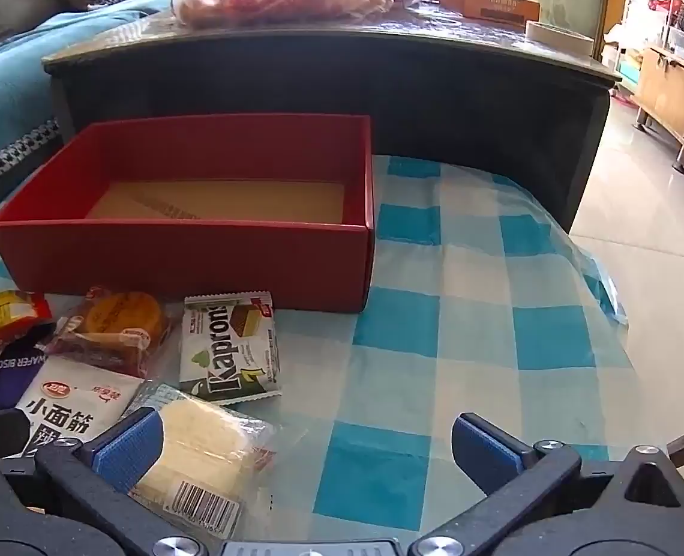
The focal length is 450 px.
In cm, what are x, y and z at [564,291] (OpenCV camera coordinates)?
(16.6, 0.7, 30.5)

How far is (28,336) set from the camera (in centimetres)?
24.9

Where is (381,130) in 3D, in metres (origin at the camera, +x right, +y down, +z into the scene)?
(0.041, -0.151, 0.442)

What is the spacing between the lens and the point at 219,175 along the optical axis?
16.51 inches

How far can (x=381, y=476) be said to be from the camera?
0.213 m

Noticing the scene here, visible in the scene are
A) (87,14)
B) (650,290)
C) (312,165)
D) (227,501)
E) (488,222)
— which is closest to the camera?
(227,501)

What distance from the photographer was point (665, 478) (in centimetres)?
6.5

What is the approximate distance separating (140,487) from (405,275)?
22.8 cm

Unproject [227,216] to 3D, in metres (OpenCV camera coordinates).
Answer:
(-0.097, -0.053, 0.372)

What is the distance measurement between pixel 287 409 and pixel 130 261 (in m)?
0.141

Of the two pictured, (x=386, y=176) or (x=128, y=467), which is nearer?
(x=128, y=467)

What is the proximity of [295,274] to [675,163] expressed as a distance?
1645 mm

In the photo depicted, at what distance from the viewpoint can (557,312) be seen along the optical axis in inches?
11.53

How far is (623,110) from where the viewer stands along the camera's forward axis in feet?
5.590

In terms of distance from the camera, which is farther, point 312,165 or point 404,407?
point 312,165

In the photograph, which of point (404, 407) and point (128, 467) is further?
point (404, 407)

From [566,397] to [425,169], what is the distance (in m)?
0.273

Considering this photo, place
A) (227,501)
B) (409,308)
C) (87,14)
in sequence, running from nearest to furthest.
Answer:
(227,501), (409,308), (87,14)

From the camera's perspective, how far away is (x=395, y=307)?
0.301m

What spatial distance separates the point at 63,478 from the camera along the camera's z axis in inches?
2.51

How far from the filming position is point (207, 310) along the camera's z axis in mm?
272

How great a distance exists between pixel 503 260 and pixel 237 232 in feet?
0.676

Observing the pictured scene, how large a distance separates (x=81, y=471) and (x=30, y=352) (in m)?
0.231
